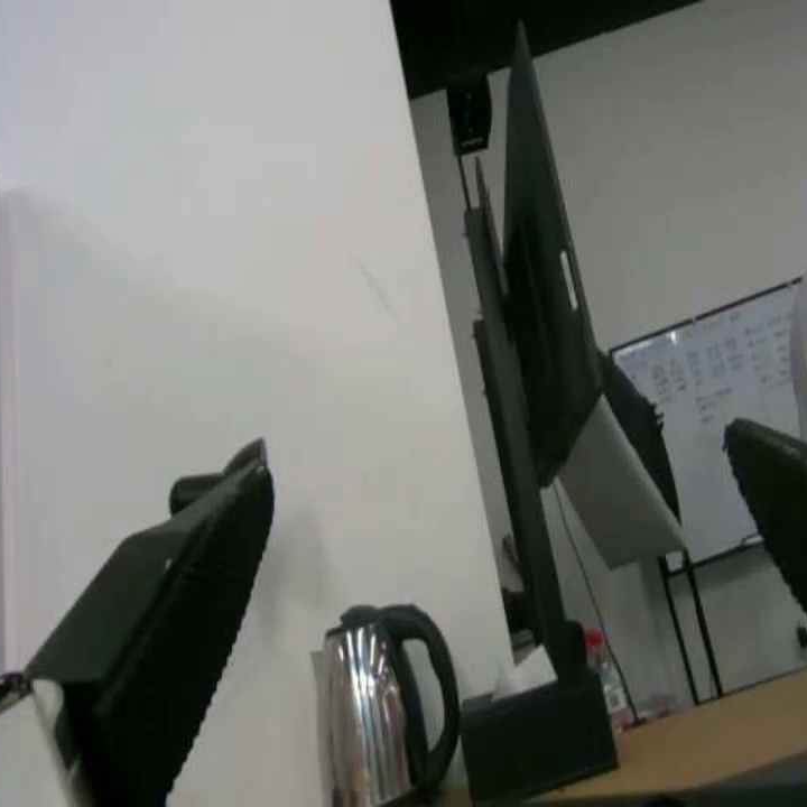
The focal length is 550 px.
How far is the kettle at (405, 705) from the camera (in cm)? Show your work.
Actual size ≈ 20.7 cm
Edges: (322, 707), (459, 704)
Size in the image = √((459 - 322)² + (707 - 704)²) = 137 px
Distance from the camera = focal length · actual size / size in the image = 550 · 20.7 / 137 = 83.1 cm
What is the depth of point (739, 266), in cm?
297.8
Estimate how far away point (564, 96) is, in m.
3.287
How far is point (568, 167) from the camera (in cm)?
320.1
